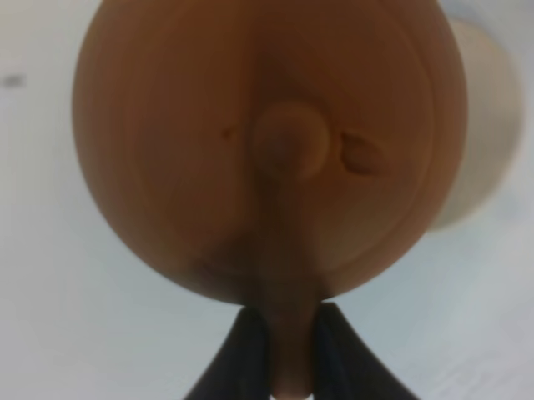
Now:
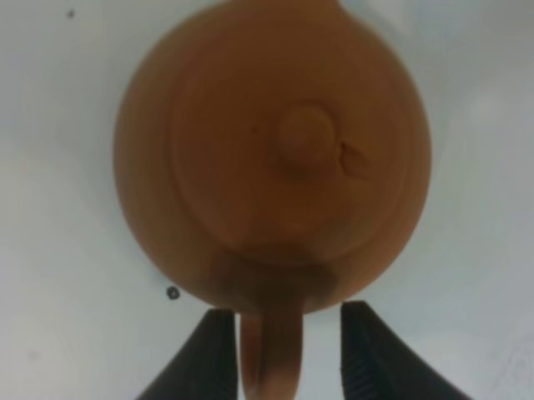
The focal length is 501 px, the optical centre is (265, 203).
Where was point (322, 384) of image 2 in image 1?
[390, 291]
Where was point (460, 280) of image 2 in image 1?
[488, 250]
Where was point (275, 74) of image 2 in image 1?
[448, 81]
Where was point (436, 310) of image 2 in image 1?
[469, 264]
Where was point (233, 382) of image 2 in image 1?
on the gripper
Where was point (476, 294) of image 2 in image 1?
[493, 261]
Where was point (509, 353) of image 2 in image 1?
[495, 302]
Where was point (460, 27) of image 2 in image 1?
out of view
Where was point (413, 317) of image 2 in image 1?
[455, 265]
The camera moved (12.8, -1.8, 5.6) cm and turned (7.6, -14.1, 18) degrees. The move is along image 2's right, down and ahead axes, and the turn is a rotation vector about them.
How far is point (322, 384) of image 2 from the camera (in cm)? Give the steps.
Same point in image 1: (390, 291)
Lens distortion: small
Without the rotation = (390, 291) rotated by (-7.6, 14.1, -18) degrees = (573, 304)
Shift in x = 573 − 322 = 251 px
Pixels from centre = 573 − 265 = 308 px
Depth = (focal length × move right − pixels from centre × move ahead) ÷ shift = (501 × 12.8 − 308 × 5.6) ÷ 251 = (6412.8 − 1724.8) ÷ 251 = 4688 ÷ 251 = 18.7 cm
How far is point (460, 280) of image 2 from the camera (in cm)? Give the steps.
Same point in image 1: (488, 250)
Lens distortion: small
Without the rotation = (488, 250) rotated by (-7.6, 14.1, -18) degrees = (676, 224)
Shift in x = 676 − 460 = 216 px
Pixels from centre = 676 − 265 = 411 px
Depth = (focal length × move right − pixels from centre × move ahead) ÷ shift = (501 × 12.8 − 411 × 5.6) ÷ 216 = (6412.8 − 2301.6) ÷ 216 = 4111.2 ÷ 216 = 19.0 cm
